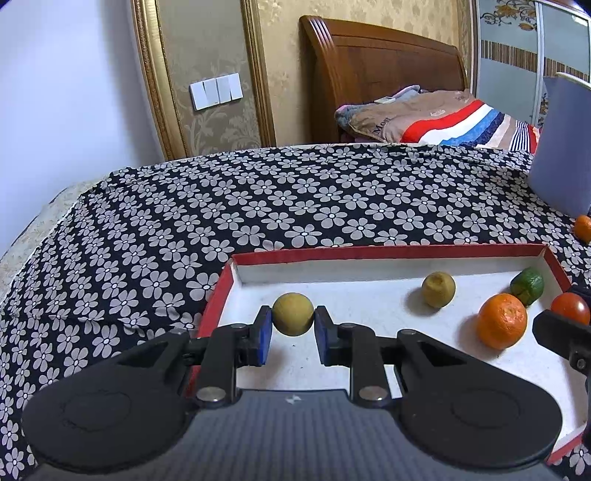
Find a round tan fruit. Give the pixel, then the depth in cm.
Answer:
[293,313], 14.5 cm

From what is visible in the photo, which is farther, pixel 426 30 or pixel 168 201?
pixel 426 30

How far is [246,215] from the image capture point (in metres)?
0.344

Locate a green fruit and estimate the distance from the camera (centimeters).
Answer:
(527,286), 17.5 centimeters

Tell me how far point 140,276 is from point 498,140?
1630mm

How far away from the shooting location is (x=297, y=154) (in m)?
0.478

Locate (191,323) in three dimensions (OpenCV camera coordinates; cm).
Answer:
(-8.5, 6.5, 21.6)

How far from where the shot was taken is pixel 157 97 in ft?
2.128

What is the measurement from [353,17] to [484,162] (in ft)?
3.631

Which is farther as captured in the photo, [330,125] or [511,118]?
[511,118]

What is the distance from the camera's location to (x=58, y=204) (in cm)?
48.7

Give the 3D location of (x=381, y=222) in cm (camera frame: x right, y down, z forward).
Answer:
(10.2, -2.7, 30.7)

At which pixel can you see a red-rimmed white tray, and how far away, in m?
(369,252), 0.218 m

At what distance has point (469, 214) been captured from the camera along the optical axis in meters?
0.306

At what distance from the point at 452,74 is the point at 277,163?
2.099m

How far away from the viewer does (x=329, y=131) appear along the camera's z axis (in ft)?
3.484

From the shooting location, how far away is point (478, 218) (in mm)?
298

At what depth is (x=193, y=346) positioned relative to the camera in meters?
0.091

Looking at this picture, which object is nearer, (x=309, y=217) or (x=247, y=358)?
(x=247, y=358)

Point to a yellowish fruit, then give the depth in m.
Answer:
(439, 289), 0.192 m

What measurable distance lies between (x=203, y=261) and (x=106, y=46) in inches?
32.05
